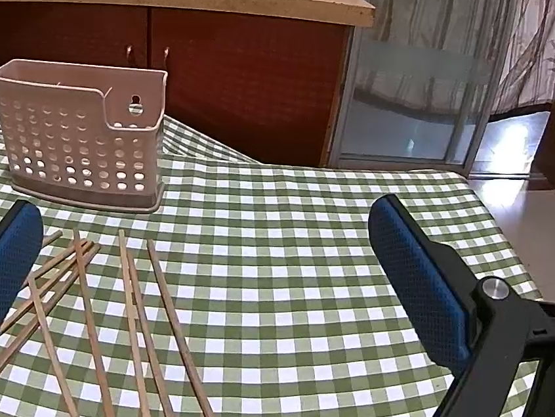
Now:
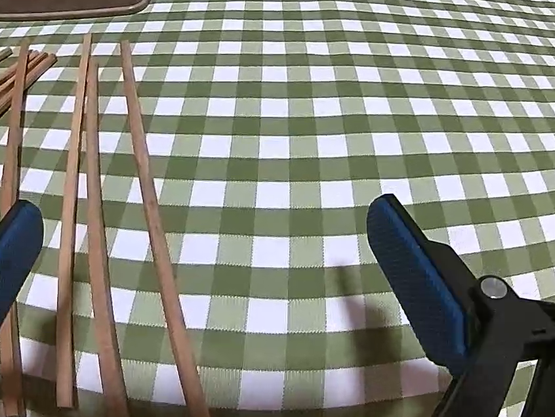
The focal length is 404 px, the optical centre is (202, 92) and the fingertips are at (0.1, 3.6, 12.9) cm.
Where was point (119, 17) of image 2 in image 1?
[140, 215]
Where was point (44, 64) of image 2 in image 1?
[92, 250]
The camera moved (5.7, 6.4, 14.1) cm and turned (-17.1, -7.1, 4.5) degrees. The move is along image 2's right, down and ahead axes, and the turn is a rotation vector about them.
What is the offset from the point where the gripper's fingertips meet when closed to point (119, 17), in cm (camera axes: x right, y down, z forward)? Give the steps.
Same point in image 1: (140, 215)
Lens distortion: small
Corrected for the turn = (140, 215) rotated by (17.1, 7.1, -4.5) degrees = (197, 93)
Disparity in x = 197 - 119 = 78 px
Pixels from centre = 197 - 202 = -5 px
Depth = (focal length * move right - pixels from centre * move ahead) / disparity = (404 * 5.7 - (-5) * 14.1) / 78 = (2302.8 - (-70.5)) / 78 = 2373.3 / 78 = 30.4 cm
Right of the camera ≈ -6.5 cm
Down from the camera ≈ -5.8 cm
Offset = (right, down, depth) - fingertips = (-6.5, -5.8, 30.4) - (0.1, 3.6, 12.9) = (-6.6, -9.4, 17.5) cm
Between the fingers? no
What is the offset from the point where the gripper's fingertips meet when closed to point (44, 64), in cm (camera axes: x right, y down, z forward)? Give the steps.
Same point in image 1: (92, 250)
Lens distortion: large, but it mostly cancels out here
Corrected for the turn = (92, 250) rotated by (17.1, 7.1, -4.5) degrees = (157, 125)
Disparity in x = 157 - 44 = 113 px
Pixels from centre = 157 - 202 = -45 px
Depth = (focal length * move right - pixels from centre * move ahead) / disparity = (404 * 5.7 - (-45) * 14.1) / 113 = (2302.8 - (-634.5)) / 113 = 2937.3 / 113 = 26.0 cm
Right of the camera ≈ -10.8 cm
Down from the camera ≈ -1.9 cm
Offset = (right, down, depth) - fingertips = (-10.8, -1.9, 26.0) - (0.1, 3.6, 12.9) = (-10.9, -5.5, 13.1) cm
Between the fingers? no
